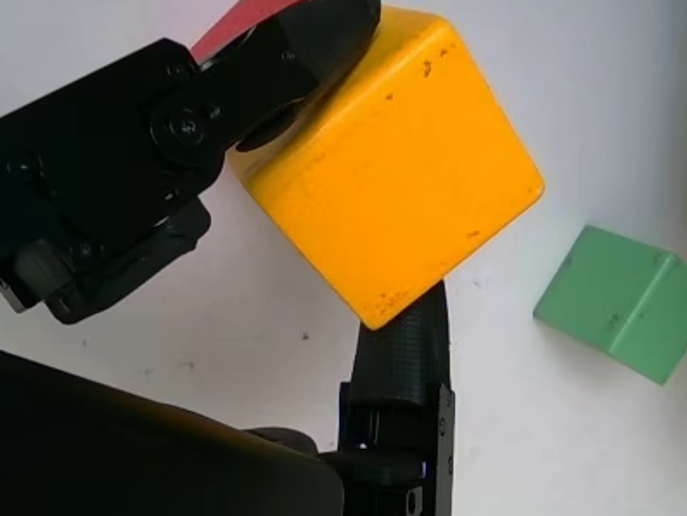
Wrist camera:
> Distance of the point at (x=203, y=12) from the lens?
about 218 mm
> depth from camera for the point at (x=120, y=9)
about 207 mm
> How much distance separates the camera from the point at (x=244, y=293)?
about 256 mm
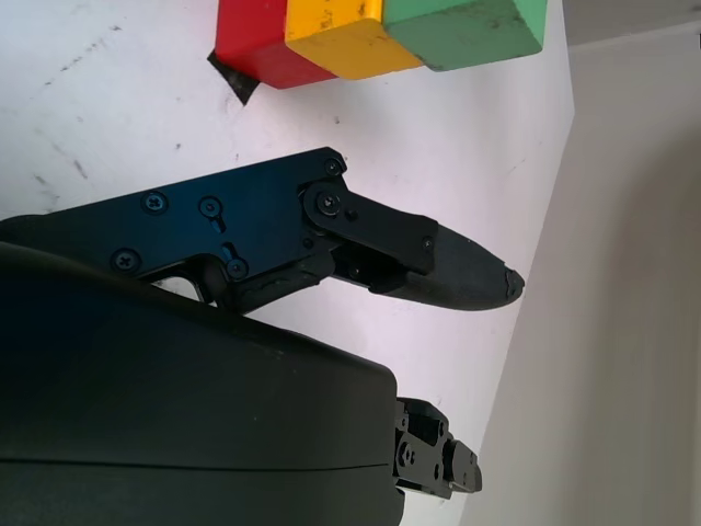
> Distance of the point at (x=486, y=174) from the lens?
about 542 mm
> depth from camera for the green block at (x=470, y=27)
about 158 mm
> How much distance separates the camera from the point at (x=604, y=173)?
about 1081 mm
